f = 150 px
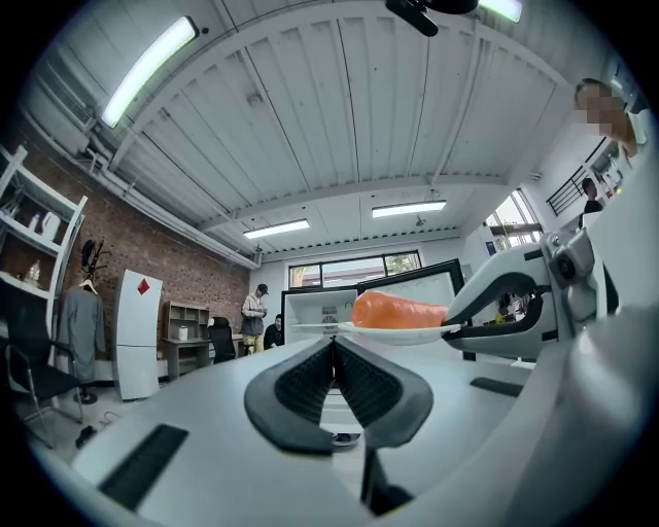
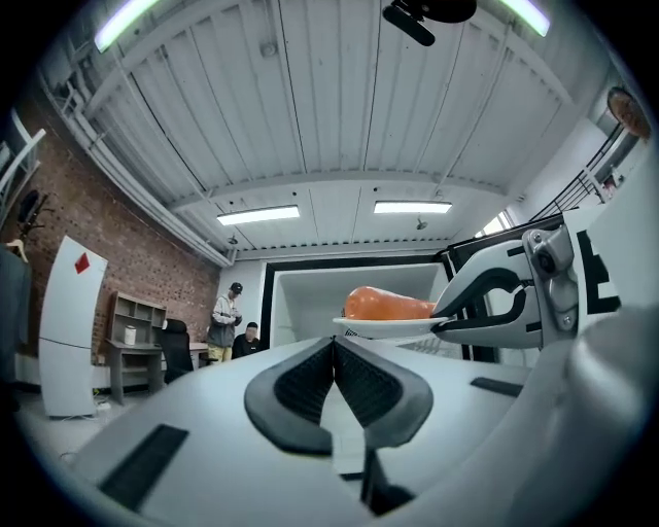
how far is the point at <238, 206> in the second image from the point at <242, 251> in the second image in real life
~5ft.
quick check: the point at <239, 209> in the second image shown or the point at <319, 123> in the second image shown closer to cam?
The point at <319, 123> in the second image shown.
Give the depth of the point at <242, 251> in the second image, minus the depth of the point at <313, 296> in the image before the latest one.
9ft.
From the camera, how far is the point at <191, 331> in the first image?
~7ft.
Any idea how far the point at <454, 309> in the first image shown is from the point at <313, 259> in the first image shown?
~13ft.
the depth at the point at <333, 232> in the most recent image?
~10ft.
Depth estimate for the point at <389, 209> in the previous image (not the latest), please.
~7ft.
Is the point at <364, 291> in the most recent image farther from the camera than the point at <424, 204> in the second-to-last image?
Nope.
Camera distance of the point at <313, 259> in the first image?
~13ft.
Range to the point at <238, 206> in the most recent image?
~7ft.
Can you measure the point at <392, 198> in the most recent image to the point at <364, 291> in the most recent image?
~8ft.
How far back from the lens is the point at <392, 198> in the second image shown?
~7ft.
